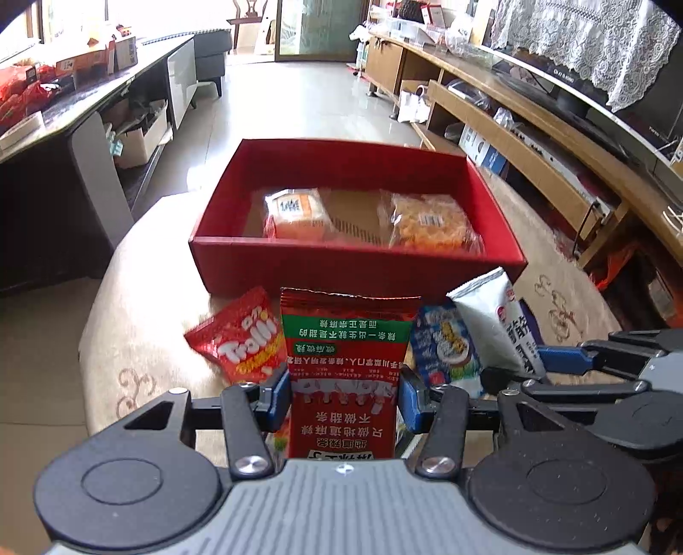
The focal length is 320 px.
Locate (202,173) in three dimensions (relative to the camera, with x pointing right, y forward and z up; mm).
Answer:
(-433, 850, 375)

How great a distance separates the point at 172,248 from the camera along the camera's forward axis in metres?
0.296

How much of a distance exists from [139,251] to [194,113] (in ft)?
4.176

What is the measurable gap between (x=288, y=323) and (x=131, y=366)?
0.184 m

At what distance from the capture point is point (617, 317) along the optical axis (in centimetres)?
45.0

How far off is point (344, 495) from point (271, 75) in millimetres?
2208

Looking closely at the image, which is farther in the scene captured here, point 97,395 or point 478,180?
point 478,180

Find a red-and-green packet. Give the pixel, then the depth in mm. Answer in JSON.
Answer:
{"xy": [348, 346], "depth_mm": 131}

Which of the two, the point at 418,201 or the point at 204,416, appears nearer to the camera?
the point at 204,416

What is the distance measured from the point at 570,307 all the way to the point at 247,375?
13.86 inches

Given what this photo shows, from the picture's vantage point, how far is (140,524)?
0.115 feet

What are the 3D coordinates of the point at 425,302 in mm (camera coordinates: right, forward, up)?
(72, 279, -6)

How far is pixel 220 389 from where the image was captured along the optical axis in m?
0.221

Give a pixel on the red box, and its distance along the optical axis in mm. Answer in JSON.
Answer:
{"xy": [354, 269], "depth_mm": 244}

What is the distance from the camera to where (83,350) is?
8.94 inches

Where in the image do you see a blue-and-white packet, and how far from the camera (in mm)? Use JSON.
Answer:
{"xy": [442, 346], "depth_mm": 246}

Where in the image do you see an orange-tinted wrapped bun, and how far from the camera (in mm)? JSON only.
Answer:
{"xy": [295, 214], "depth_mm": 280}

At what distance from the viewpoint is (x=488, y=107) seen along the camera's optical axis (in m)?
0.660

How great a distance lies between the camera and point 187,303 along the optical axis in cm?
26.1

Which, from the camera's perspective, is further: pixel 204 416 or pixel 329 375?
pixel 329 375

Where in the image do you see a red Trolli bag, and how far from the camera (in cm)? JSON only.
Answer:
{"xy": [241, 342], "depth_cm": 23.2}

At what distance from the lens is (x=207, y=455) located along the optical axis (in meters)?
0.191
